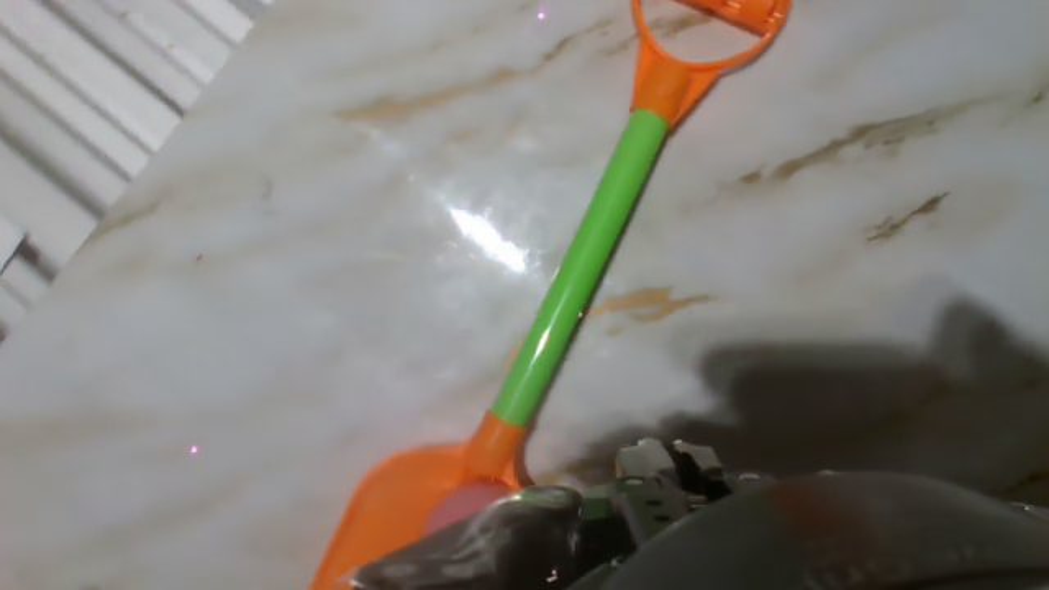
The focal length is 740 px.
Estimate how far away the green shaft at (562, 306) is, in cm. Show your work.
Actual size: about 16.5 cm
Edges: (508, 422), (654, 114)
Size in pixels = sqrt((654 - 508)^2 + (422 - 114)^2) = 341 px
Depth = focal length * actual size / size in pixels = 740 * 16.5 / 341 = 35.8 cm
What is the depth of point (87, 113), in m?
0.396
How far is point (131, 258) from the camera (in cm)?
39.6
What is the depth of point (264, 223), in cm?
39.2
